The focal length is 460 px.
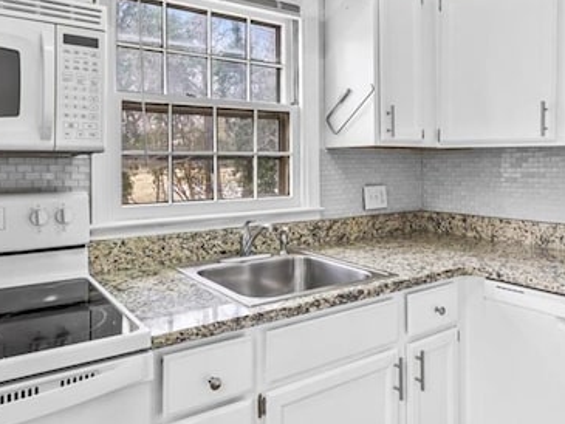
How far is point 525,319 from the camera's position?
1.72m

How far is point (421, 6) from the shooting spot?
224 cm

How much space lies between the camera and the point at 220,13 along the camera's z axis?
1991 mm

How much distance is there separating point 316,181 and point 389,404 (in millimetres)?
1029

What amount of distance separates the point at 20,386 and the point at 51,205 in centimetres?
67

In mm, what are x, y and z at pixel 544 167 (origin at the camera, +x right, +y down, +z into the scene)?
(1196, -211, 2310)

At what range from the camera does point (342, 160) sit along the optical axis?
7.83 ft

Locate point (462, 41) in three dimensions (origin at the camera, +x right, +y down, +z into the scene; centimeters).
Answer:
(81, -79, 222)

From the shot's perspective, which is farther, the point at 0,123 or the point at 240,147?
the point at 240,147

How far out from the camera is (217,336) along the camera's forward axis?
1199mm

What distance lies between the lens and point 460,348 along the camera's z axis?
188 cm

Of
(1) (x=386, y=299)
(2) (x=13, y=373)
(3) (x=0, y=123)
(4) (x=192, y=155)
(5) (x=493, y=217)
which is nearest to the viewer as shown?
(2) (x=13, y=373)

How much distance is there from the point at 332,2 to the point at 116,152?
125 centimetres

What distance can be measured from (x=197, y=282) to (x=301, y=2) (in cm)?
143

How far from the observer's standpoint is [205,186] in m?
1.99

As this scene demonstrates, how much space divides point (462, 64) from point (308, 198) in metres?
0.93

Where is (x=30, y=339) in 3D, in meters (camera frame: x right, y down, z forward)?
(-0.55, 0.28, 0.97)

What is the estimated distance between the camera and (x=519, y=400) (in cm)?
176

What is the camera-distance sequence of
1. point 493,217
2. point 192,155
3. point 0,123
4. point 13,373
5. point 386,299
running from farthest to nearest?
point 493,217, point 192,155, point 386,299, point 0,123, point 13,373

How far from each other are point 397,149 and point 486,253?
750 mm

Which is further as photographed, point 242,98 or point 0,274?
point 242,98

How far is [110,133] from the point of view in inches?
65.1
